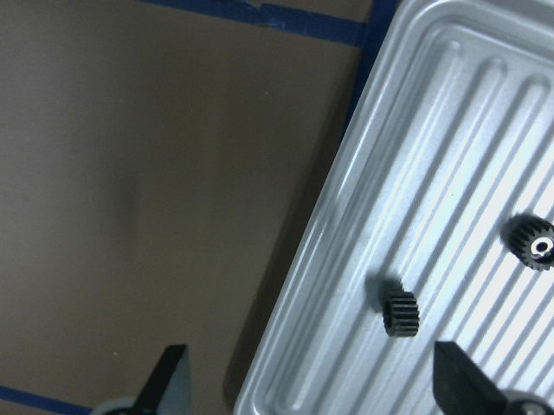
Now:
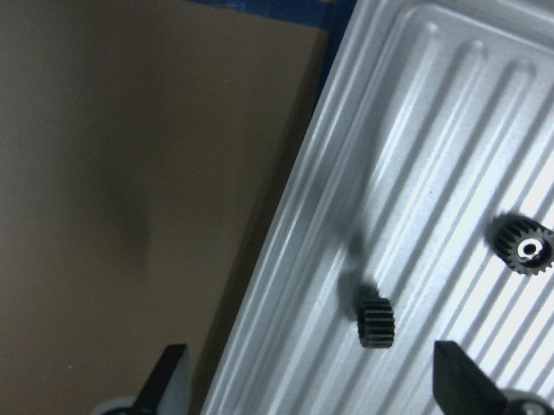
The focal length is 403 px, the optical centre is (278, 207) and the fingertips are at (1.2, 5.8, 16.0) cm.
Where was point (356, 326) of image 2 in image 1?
[381, 316]
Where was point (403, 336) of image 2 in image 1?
[425, 325]
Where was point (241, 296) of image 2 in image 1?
[278, 290]
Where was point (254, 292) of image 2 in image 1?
[290, 286]
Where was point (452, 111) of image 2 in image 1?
[473, 121]
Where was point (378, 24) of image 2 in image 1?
[407, 42]
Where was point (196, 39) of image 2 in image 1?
[238, 55]
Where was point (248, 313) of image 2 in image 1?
[283, 305]
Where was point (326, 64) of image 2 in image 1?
[360, 78]
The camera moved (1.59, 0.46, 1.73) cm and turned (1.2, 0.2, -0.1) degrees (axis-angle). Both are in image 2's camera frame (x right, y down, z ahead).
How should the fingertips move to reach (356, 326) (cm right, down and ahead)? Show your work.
Same point in image 1: (381, 316)
Lens distortion: small
With the camera's turn undone = (381, 316) rotated by (-1.2, -0.2, 0.1) degrees = (380, 325)
Disparity in x = 380 - 356 = 24 px
Pixels from centre = 380 - 278 = 102 px
Depth = (focal length * move right - pixels from centre * move ahead) / disparity = (403 * 1.59 - 102 * 1.73) / 24 = (640.77 - 176.46) / 24 = 464.31 / 24 = 19.3 cm
Right of the camera = (x - centre x) * depth / focal length = (356 - 278) * 19.3 / 403 = 3.7 cm
Down from the camera = (y - centre y) * depth / focal length = (326 - 207) * 19.3 / 403 = 5.7 cm
From the fingertips = (right, down, depth) - fingertips = (3.7, 5.7, 19.3) - (1.2, 5.8, 16.0) = (2.5, -0.1, 3.3) cm
Is that point where the fingertips would close? no
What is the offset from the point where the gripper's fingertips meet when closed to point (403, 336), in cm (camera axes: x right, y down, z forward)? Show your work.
Same point in image 1: (425, 325)
Lens distortion: small
With the camera's turn undone = (425, 325) rotated by (-1.2, -0.2, 0.1) degrees = (424, 334)
Disparity in x = 424 - 403 = 21 px
Pixels from centre = 424 - 278 = 146 px
Depth = (focal length * move right - pixels from centre * move ahead) / disparity = (403 * 1.59 - 146 * 1.73) / 21 = (640.77 - 252.58) / 21 = 388.19 / 21 = 18.5 cm
Right of the camera = (x - centre x) * depth / focal length = (403 - 278) * 18.5 / 403 = 5.7 cm
Down from the camera = (y - centre y) * depth / focal length = (336 - 207) * 18.5 / 403 = 5.9 cm
From the fingertips = (right, down, depth) - fingertips = (5.7, 5.9, 18.5) - (1.2, 5.8, 16.0) = (4.5, 0.1, 2.5) cm
Is that point where the fingertips would close? no
